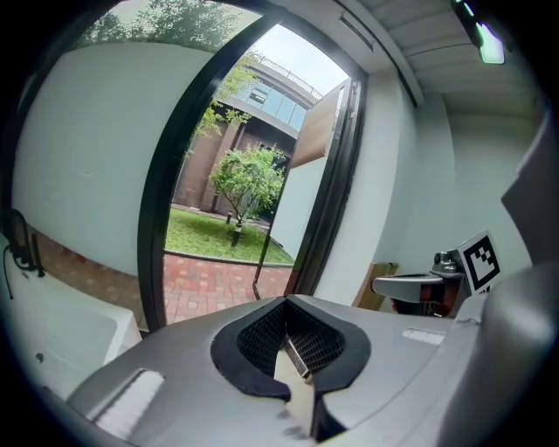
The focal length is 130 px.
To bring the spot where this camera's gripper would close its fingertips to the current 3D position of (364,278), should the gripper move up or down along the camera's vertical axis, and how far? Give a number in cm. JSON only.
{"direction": "down", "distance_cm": 22.6}

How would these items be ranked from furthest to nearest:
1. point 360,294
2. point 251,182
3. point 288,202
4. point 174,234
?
point 251,182
point 174,234
point 288,202
point 360,294

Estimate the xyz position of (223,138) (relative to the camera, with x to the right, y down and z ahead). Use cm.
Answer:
(-279.6, -417.8, 540.5)

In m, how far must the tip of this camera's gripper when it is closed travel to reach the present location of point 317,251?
0.760

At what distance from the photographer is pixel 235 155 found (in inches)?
127.91

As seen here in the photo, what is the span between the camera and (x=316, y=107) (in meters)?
1.159

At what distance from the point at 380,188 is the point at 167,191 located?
100.4 cm

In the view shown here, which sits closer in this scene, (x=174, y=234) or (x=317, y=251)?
(x=317, y=251)

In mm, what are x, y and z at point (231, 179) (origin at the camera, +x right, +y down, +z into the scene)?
(-1296, -1173, 3195)

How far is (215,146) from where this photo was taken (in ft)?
17.916

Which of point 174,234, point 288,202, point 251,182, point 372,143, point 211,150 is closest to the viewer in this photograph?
point 372,143

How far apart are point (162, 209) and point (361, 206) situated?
964 millimetres

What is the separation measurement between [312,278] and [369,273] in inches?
14.56

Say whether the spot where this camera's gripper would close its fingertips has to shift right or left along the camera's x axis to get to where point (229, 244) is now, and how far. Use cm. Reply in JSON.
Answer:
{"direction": "left", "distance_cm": 118.6}

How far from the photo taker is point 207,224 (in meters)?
3.811

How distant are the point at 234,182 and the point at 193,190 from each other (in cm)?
386.2

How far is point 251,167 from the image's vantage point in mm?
3270

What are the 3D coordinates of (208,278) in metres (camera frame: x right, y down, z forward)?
(-0.947, 0.711, 1.519)

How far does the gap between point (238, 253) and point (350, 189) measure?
2.375 m

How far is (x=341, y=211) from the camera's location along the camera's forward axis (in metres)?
0.794

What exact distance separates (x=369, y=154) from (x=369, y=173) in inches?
5.46

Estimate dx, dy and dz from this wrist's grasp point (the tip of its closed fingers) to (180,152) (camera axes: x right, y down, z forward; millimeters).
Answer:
(-368, -312, 258)

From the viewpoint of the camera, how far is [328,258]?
0.816 m

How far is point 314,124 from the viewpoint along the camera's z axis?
1105 millimetres

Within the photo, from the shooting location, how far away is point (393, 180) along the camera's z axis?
0.570 m

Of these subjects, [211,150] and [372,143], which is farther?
[211,150]
